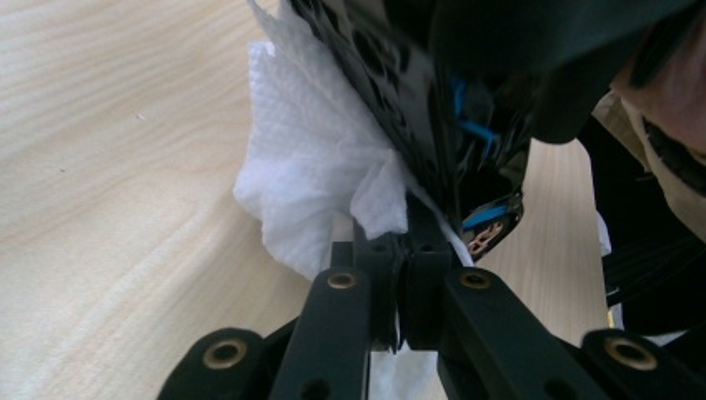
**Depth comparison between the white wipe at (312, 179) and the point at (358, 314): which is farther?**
The white wipe at (312, 179)

